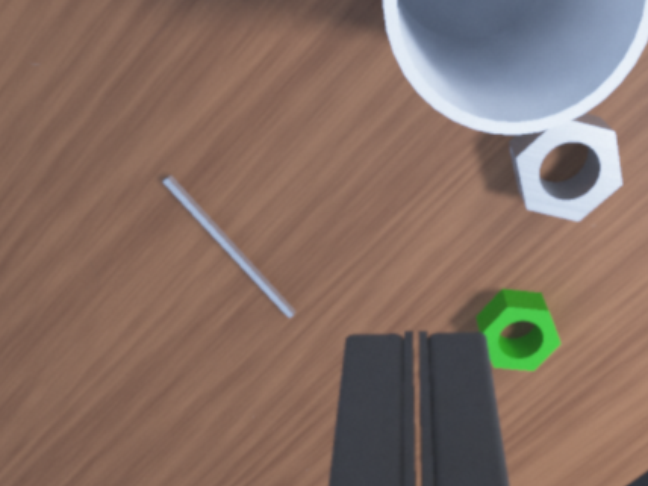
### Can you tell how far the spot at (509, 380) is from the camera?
around 35.7 centimeters

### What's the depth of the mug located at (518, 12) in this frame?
around 28.1 centimeters

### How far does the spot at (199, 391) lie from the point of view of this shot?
around 36.9 centimeters

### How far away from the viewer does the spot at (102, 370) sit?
around 36.7 centimeters

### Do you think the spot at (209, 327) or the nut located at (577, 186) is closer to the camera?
the nut located at (577, 186)

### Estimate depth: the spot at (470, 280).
around 33.5 centimeters

